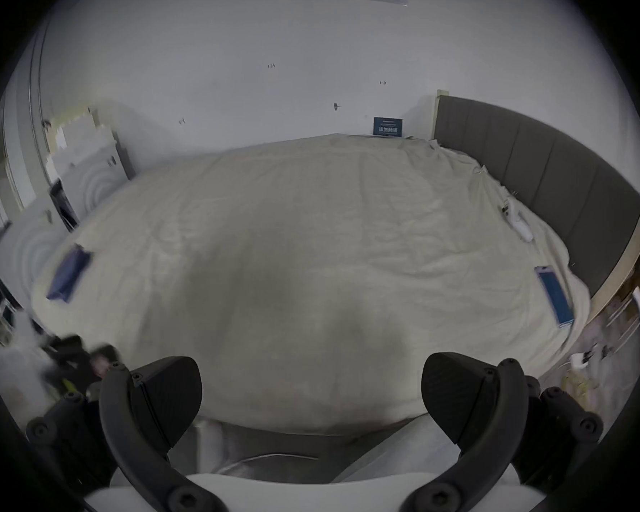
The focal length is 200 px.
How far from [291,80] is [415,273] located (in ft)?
3.753

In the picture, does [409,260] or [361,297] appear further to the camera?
[409,260]

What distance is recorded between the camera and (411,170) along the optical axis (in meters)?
0.558

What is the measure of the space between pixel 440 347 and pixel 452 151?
2.847 ft

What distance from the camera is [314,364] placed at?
214 millimetres

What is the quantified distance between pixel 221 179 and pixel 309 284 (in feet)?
1.725

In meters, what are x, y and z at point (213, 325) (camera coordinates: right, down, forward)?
(-0.146, 0.096, 0.247)

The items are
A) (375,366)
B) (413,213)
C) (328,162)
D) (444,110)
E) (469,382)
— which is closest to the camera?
(469,382)

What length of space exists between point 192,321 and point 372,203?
41.3cm

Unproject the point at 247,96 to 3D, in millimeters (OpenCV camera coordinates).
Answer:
(-401, -897, 873)

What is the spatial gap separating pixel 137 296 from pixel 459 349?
524 millimetres

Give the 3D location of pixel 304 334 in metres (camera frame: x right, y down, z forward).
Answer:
(-0.018, 0.097, 0.240)

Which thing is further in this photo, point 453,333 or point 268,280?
point 268,280

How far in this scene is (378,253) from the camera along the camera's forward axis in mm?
332

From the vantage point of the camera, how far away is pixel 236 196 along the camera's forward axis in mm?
495

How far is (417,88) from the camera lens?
2.673 feet

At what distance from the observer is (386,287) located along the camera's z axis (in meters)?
0.286

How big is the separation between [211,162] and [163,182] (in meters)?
0.240

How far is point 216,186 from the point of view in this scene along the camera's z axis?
558mm

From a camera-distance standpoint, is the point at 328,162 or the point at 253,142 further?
the point at 253,142

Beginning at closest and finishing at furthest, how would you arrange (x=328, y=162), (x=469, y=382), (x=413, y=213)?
(x=469, y=382)
(x=413, y=213)
(x=328, y=162)

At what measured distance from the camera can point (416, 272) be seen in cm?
30.1

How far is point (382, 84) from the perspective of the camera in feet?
2.705
